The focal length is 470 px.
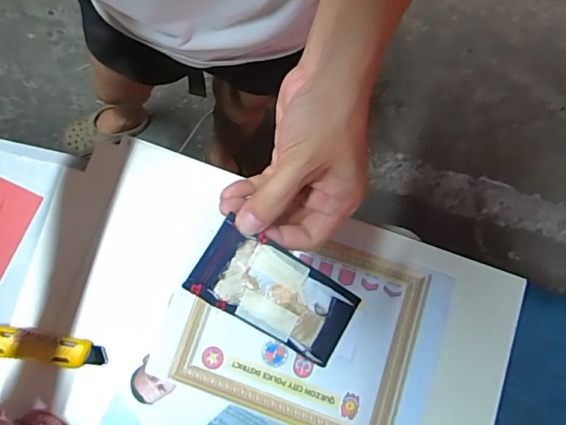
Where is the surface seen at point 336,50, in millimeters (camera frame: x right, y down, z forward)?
(33, -102, 292)

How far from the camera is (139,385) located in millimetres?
516

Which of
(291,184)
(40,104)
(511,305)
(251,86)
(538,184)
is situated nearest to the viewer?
(291,184)

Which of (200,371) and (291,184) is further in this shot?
(200,371)

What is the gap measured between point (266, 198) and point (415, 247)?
32.7 centimetres

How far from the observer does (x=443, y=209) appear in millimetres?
1321

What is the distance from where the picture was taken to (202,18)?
1.379 ft

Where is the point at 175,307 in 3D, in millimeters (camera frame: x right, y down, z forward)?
(-126, 107, 534)

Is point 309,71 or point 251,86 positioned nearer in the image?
point 309,71

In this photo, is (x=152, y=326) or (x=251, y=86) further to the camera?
(x=251, y=86)

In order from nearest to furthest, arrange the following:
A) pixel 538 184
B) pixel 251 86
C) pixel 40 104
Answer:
pixel 251 86 < pixel 40 104 < pixel 538 184

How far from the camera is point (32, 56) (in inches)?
51.01

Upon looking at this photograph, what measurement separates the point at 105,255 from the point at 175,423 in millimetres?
202

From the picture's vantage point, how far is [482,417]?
542 millimetres

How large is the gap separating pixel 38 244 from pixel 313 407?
365mm

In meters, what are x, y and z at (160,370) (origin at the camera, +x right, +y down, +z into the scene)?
(-0.137, 0.173, 0.518)

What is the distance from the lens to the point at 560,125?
142.0 cm

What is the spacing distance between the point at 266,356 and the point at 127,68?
43.0 cm

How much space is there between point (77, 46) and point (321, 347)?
1.319m

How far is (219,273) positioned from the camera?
301mm

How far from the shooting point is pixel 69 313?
1.716 feet

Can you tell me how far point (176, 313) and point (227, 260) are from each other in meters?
0.260

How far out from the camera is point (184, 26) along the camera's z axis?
0.428 meters
